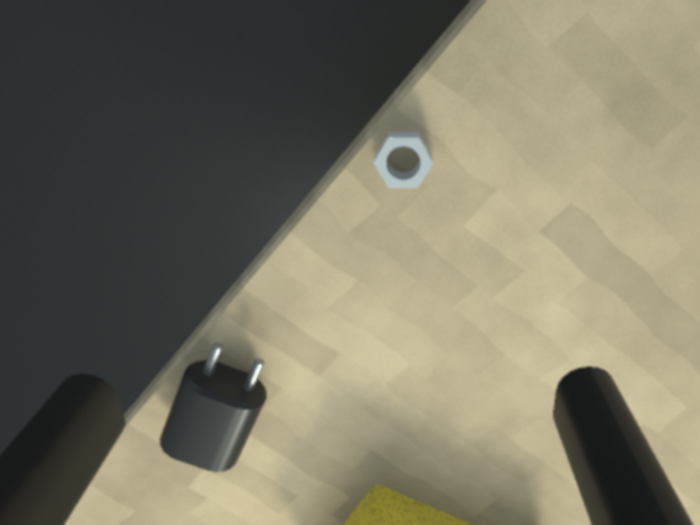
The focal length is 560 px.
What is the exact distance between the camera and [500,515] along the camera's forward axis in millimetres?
294

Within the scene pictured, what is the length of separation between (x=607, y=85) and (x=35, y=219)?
3.558ft

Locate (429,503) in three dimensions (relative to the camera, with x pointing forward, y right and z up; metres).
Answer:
(0.294, 0.043, -0.129)

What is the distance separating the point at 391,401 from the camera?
267mm

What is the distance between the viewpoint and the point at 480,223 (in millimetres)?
225

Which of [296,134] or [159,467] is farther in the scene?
[296,134]

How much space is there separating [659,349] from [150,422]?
24.6 cm

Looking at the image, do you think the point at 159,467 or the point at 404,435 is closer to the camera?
the point at 404,435

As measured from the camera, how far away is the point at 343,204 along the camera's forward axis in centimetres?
22.7

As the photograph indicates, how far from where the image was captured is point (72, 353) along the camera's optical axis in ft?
3.880

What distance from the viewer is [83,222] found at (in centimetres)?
105.2

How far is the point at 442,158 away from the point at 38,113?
959 mm

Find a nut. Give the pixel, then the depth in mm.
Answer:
[403,177], 213 mm

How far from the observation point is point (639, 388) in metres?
0.252

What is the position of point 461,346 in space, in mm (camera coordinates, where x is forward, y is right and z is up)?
(251, 51, -38)

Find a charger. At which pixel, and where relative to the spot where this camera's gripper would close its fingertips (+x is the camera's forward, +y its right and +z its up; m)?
(213, 413), offset (0.165, -0.057, -0.046)

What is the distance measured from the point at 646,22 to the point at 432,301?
0.437 feet

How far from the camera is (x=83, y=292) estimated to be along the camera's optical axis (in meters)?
1.117
